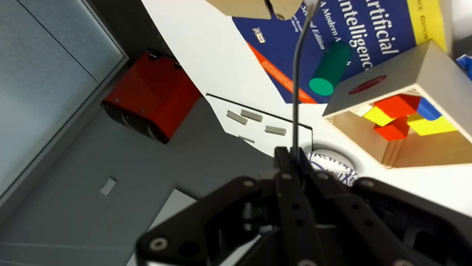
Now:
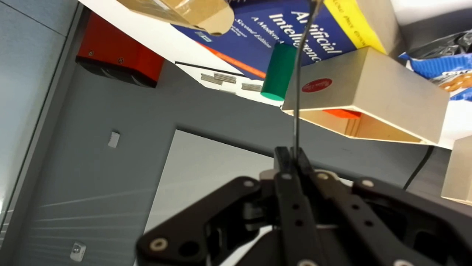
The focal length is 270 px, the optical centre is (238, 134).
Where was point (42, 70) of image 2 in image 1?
[66, 106]
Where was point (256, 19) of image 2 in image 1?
[323, 4]
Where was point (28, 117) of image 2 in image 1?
[33, 145]
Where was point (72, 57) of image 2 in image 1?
[98, 100]
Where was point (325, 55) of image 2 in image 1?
[379, 58]
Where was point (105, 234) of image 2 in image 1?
out of view
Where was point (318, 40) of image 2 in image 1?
[378, 33]
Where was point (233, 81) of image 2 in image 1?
[260, 119]
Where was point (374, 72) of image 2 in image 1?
[436, 63]
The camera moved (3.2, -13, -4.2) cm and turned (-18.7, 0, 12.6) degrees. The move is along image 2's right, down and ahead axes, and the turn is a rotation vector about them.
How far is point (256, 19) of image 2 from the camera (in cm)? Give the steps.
Match in image 1: (323, 4)
Lens distortion: small
With the camera's turn undone = (323, 4) rotated by (18.7, 0, -12.6) degrees = (296, -152)
Disparity in y = -152 − 19 = -171 px
Pixels from centre = -152 − 134 = -286 px
Depth = (focal length × move down − pixels from centre × move ahead) ÷ disparity = (270 × (-13) − (-286) × (-4.2)) ÷ (-171) = (-3510 − 1201.2) ÷ (-171) = -4711.2 ÷ (-171) = 27.6 cm
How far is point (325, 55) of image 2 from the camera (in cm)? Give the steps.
Match in image 1: (379, 58)
Lens distortion: small
With the camera's turn undone = (379, 58) rotated by (18.7, 0, -12.6) degrees = (371, -88)
Disparity in y = -88 − 55 = -143 px
Pixels from centre = -88 − 134 = -222 px
Depth = (focal length × move down − pixels from centre × move ahead) ÷ disparity = (270 × (-13) − (-222) × (-4.2)) ÷ (-143) = (-3510 − 932.4) ÷ (-143) = -4442.4 ÷ (-143) = 31.1 cm
